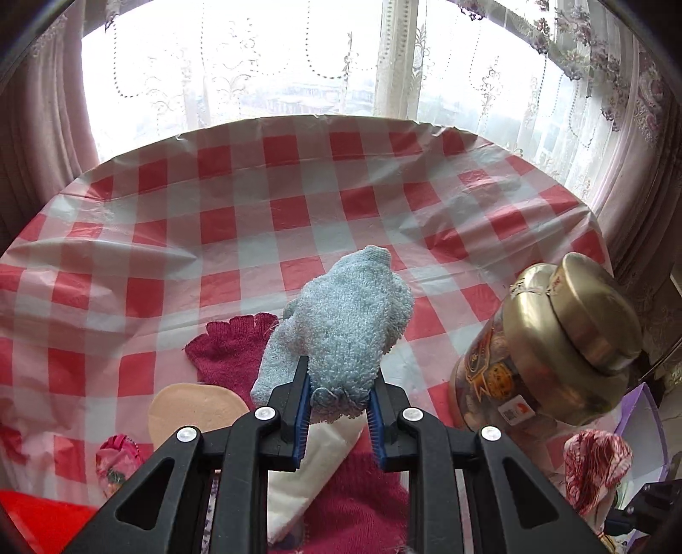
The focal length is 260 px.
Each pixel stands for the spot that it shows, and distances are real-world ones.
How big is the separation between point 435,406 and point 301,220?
1.019ft

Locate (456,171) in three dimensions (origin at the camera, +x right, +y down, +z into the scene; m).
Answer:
(0.223, -0.227, 0.414)

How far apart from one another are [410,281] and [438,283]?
1.61 inches

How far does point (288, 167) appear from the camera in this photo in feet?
1.253

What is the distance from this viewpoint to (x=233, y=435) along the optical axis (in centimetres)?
6.4

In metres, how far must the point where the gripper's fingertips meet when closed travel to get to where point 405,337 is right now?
0.165

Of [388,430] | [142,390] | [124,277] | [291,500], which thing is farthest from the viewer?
[124,277]

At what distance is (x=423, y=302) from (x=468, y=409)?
0.149 m

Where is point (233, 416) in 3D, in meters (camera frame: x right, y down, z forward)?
(-0.085, 0.101, 0.188)

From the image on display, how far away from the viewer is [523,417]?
133 millimetres

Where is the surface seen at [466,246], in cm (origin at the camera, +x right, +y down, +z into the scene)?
(20.1, -7.4, 36.7)

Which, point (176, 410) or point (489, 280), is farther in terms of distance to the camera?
point (489, 280)

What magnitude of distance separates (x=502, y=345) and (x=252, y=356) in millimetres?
221

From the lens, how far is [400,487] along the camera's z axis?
162 millimetres

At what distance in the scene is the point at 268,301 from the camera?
1.016ft

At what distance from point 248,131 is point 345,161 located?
0.566ft

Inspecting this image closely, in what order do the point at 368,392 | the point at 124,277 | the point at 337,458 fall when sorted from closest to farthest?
the point at 368,392 → the point at 337,458 → the point at 124,277

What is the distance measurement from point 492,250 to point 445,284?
0.105 m

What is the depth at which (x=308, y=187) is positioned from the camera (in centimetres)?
39.4

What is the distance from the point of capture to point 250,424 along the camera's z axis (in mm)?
70

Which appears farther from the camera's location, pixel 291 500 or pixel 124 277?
pixel 124 277

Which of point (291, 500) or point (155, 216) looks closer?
point (291, 500)

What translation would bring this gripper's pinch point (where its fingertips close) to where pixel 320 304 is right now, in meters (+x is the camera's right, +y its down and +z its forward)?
(-0.007, -0.030, -0.014)

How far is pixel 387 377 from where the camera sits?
246 millimetres

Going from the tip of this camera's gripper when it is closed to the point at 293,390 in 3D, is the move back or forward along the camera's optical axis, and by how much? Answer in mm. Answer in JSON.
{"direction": "back", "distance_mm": 43}

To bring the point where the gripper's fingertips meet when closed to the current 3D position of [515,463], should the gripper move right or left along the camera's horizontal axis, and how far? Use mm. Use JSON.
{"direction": "right", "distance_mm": 50}

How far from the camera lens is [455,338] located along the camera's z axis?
282mm
